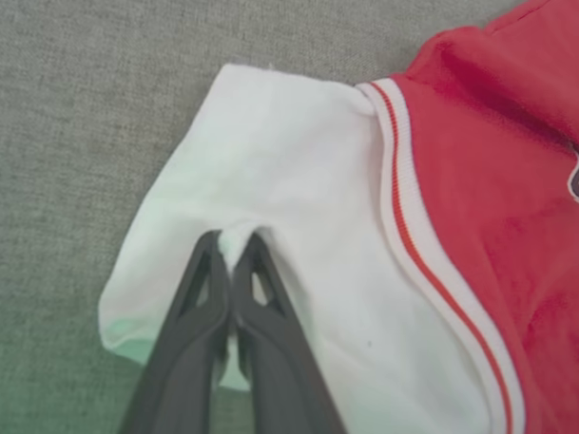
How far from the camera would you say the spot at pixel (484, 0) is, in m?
It's 0.213 metres away.
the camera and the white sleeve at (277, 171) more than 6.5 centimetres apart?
yes
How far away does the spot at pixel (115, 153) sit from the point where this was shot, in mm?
Roughly 119 millimetres from the viewpoint.
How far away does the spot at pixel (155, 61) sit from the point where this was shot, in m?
Somewhere near 0.131 metres.
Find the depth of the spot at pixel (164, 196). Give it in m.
Maybe 0.113 metres.
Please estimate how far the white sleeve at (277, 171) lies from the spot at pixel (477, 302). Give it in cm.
About 6.4 centimetres, straight-line.
